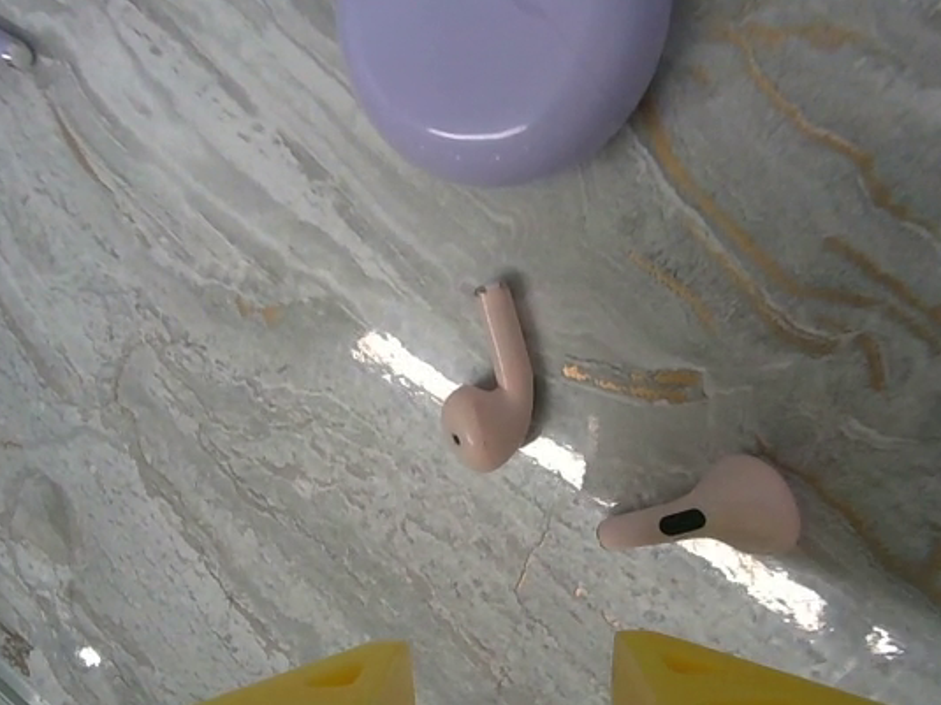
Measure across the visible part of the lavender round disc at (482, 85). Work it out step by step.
Physical span ~ 4.2 cm
Endpoints: (354, 85), (648, 85)
Span in pixels = 648 - 354 = 294 px
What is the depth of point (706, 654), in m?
0.082
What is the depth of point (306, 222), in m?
0.134
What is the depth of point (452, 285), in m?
0.124
